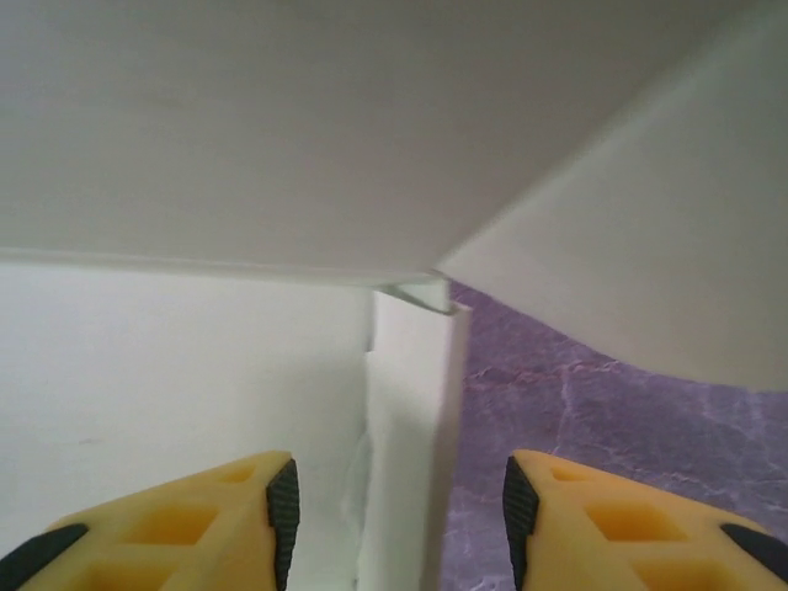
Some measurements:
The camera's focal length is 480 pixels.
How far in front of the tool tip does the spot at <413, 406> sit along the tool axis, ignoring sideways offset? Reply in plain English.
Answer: The fingertips would draw even with the spot at <413, 406> after a forward move of 1.3cm.
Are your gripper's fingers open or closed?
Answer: Open, with a gap between them
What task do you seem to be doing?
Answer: I seem to be reaching for the upright edge of a white panel, perhaps to grasp or move it.
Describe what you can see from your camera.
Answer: Two yellow gripper fingers with dark tips are on either side of the edge of a white, panelled object, with a purple-grey, marble-patterned surface visible to the right.
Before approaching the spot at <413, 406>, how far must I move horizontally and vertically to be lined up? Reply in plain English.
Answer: To center the spot at <413, 406> on the tool axis, the gripper moves 0.3cm to the right and 0.6cm up.
